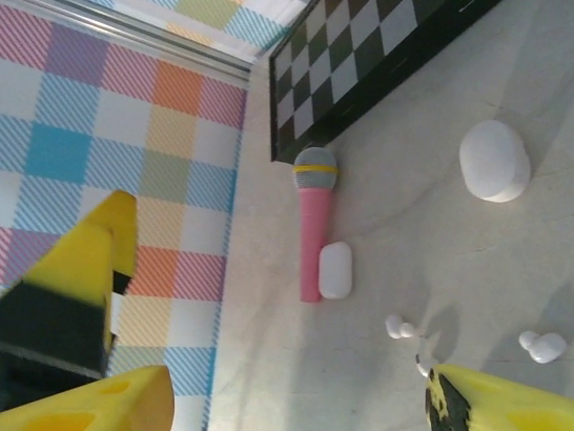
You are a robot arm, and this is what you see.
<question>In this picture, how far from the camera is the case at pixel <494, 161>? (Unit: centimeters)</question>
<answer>Its depth is about 28.4 centimeters.</answer>
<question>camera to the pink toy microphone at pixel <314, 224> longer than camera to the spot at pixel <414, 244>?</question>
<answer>Yes.</answer>
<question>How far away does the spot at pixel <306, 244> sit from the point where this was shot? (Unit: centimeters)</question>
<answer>47.5 centimeters from the camera.</answer>
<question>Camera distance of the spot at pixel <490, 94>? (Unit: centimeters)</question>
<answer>About 32.7 centimeters.</answer>
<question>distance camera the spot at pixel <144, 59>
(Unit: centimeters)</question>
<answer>It's 77.5 centimeters away.</answer>
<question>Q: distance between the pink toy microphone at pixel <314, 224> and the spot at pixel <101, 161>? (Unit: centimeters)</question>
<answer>44.3 centimeters</answer>
